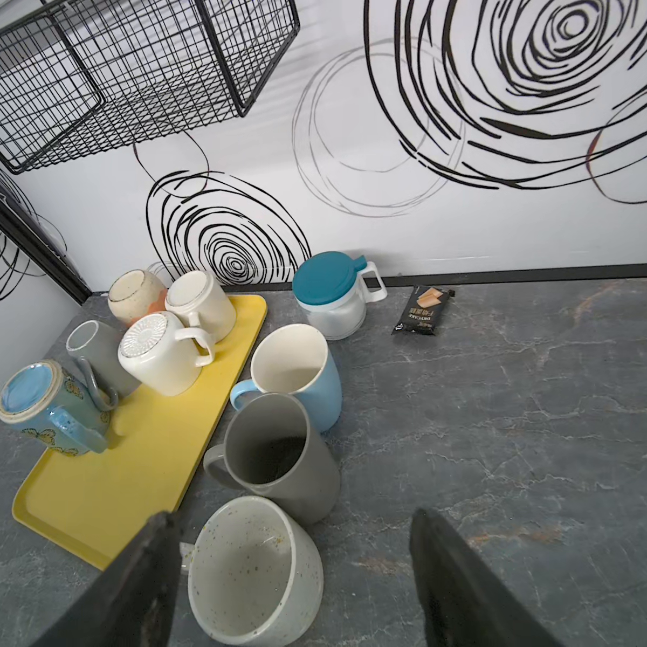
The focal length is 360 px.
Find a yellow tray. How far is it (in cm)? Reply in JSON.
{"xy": [86, 500], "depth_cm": 47.0}
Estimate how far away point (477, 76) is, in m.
0.351
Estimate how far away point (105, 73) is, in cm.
41.6
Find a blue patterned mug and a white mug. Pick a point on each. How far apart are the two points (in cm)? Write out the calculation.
Blue patterned mug: at (46, 407), depth ~ 44.2 cm
White mug: at (197, 300), depth ~ 51.6 cm
Offset in the image plane ~ 20.8 cm
Depth offset = 51.6 - 44.2 = 7.4 cm
Straight-line distance = sqrt(offset in the image plane**2 + depth offset**2) = sqrt(20.8**2 + 7.4**2) = 22.1 cm
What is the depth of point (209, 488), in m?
0.422
